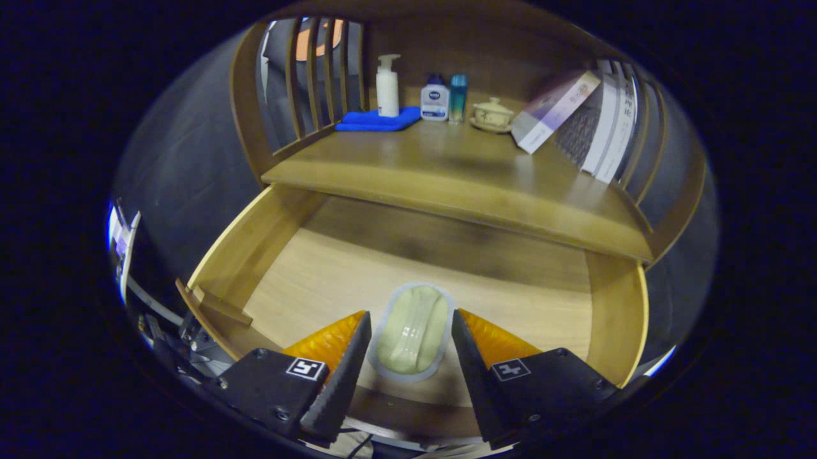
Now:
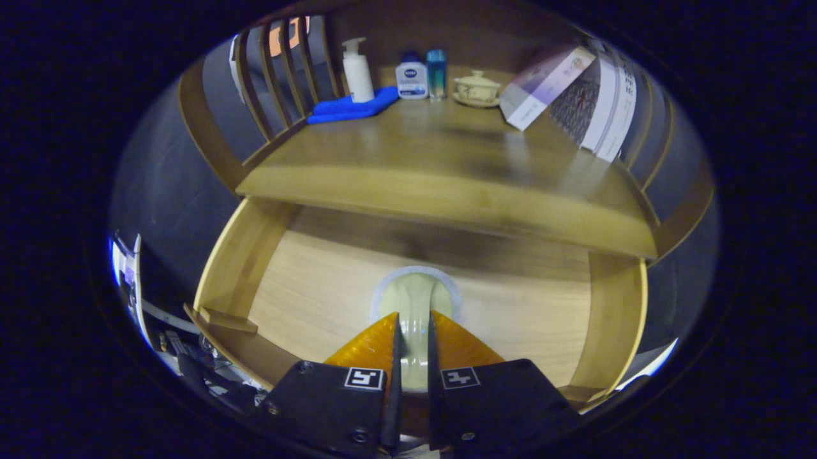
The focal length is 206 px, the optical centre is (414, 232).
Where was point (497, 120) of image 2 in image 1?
[508, 144]
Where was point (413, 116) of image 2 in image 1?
[432, 136]
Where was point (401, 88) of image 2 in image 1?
[423, 109]
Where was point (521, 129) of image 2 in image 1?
[529, 152]
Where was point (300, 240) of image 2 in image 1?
[313, 238]
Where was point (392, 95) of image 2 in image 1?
[415, 115]
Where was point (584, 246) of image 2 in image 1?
[587, 245]
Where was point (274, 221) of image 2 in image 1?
[290, 216]
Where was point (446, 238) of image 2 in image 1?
[458, 246]
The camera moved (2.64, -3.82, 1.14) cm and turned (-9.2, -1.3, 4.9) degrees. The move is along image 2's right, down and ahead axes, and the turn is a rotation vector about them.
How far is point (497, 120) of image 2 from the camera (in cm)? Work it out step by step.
In image 1: (508, 144)
Lens distortion: too large to triangulate
Depth by eye ≈ 25.1 cm
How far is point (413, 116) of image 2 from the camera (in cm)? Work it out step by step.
In image 1: (432, 136)
Lens distortion: too large to triangulate
Depth by eye ≈ 26.4 cm
